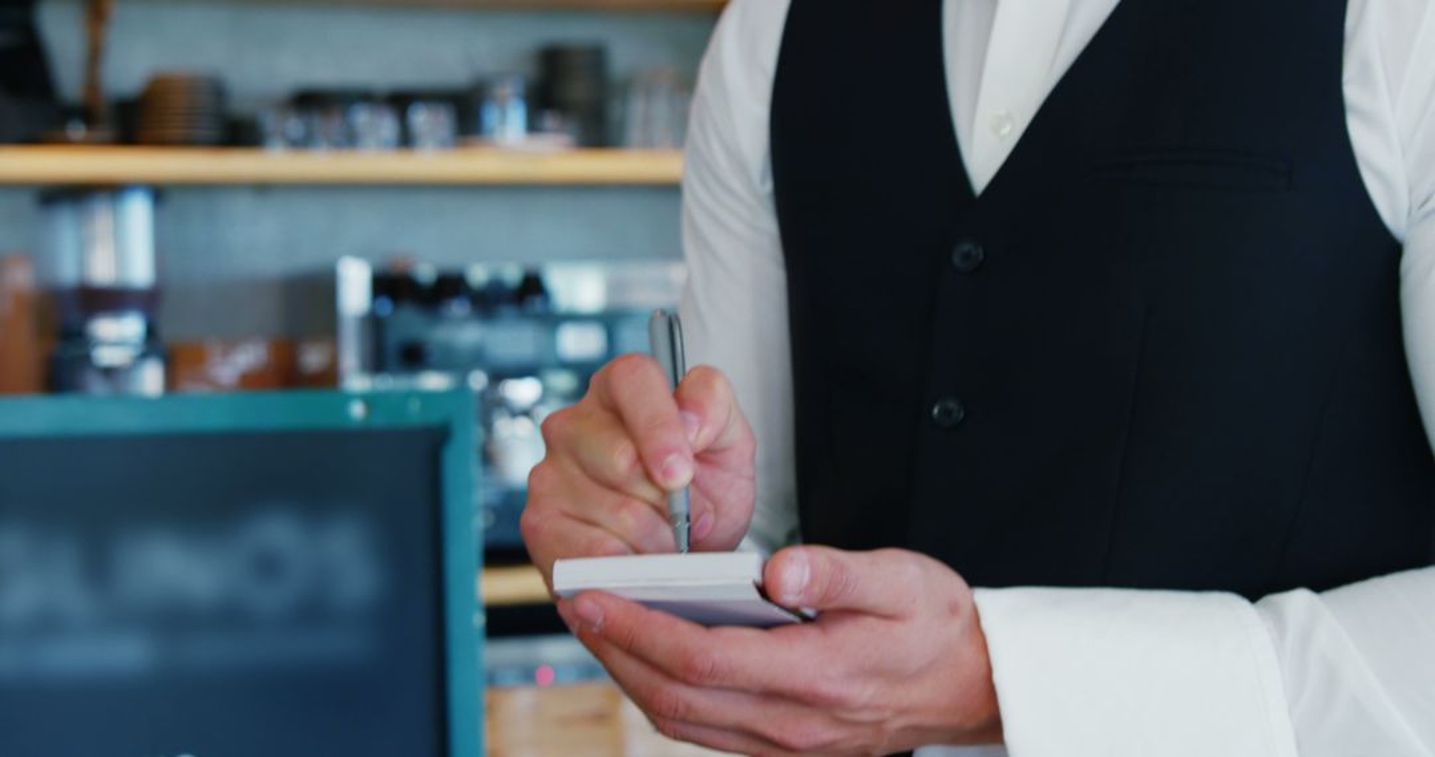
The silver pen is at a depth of 1.29 m.
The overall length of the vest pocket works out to 0.11 m.
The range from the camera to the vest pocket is 1.37 m.
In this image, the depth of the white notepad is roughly 1.08 m.
